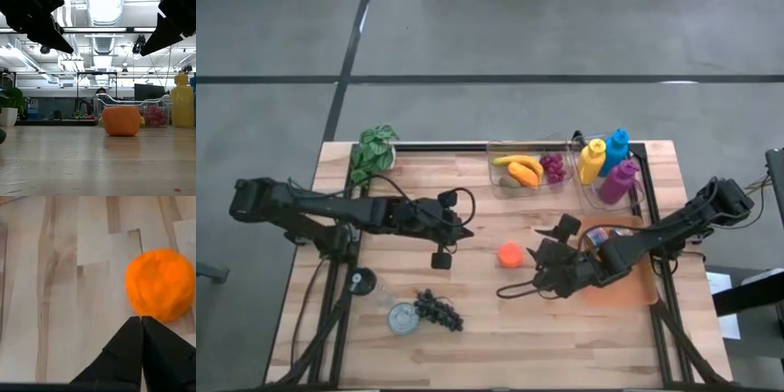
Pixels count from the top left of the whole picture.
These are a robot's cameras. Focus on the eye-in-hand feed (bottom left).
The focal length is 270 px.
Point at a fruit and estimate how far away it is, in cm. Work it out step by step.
Pixel: (159, 283)
Opposite edges: (125, 285), (195, 285)
Size in pixels = 195 - 125 = 70 px
Actual size ≈ 6.5 cm
Distance = focal length * actual size / size in pixels = 270 * 6.5 / 70 = 25.1 cm
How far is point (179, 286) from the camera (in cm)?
24.7
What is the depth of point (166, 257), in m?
0.27
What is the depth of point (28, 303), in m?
0.34
